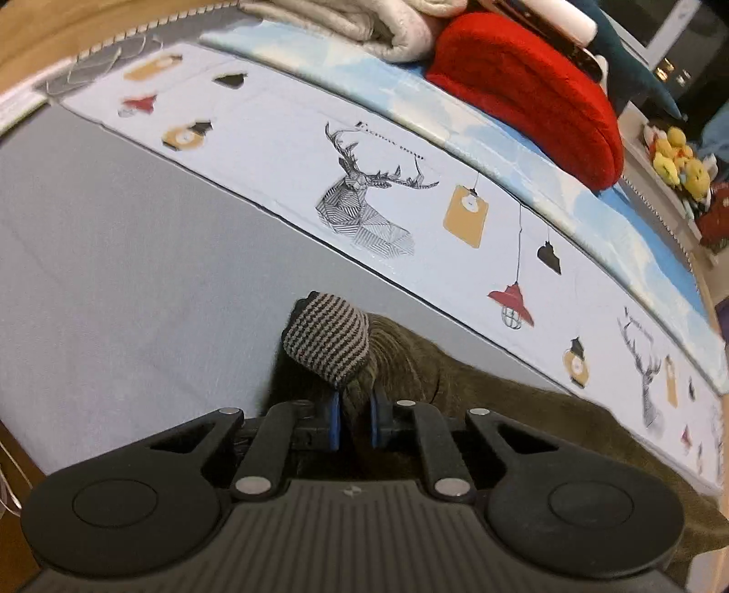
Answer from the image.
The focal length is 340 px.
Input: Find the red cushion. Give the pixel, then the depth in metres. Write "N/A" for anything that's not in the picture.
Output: [523, 91], 0.590 m
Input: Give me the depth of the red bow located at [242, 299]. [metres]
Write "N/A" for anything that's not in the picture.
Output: N/A
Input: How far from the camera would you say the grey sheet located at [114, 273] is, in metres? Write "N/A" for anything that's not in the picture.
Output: 0.262 m
